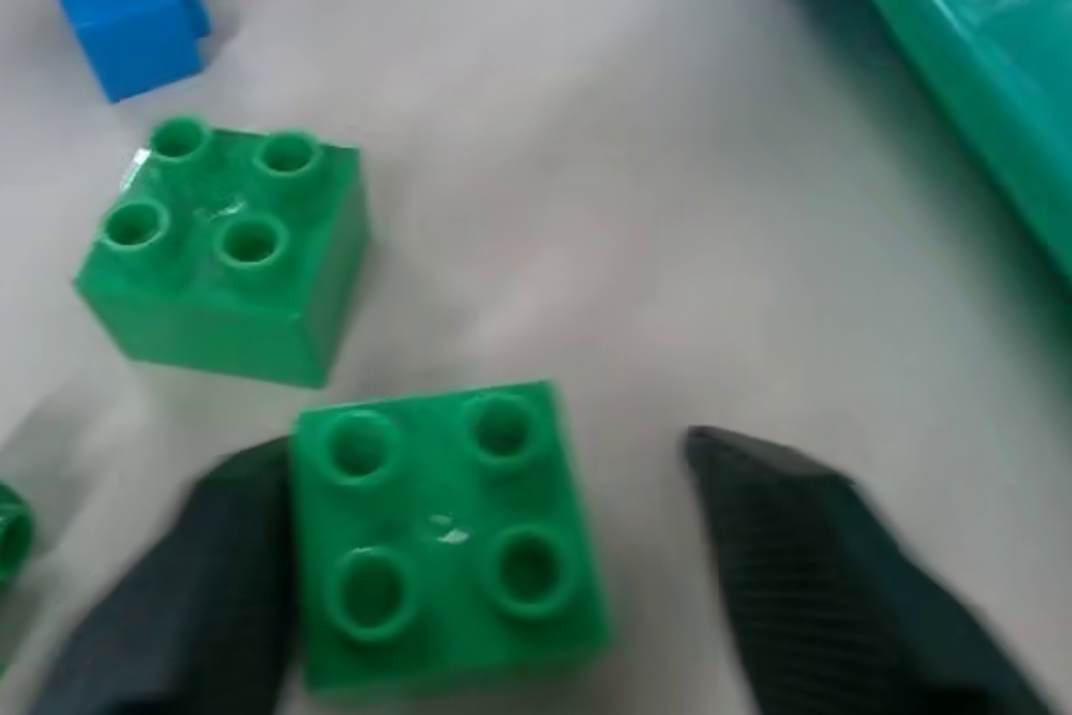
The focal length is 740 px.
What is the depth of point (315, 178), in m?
0.106
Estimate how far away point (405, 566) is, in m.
0.080
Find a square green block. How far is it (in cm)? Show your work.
Pixel: (223, 262)
Edges: (99, 227), (358, 268)
Size in the image = √((358 − 99)² + (268 − 227)²) = 262 px
True size ≈ 3.7 cm
Depth = focal length × true size ÷ size in the image = 740 × 3.7 ÷ 262 = 10.5 cm
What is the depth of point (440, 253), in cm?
12.7
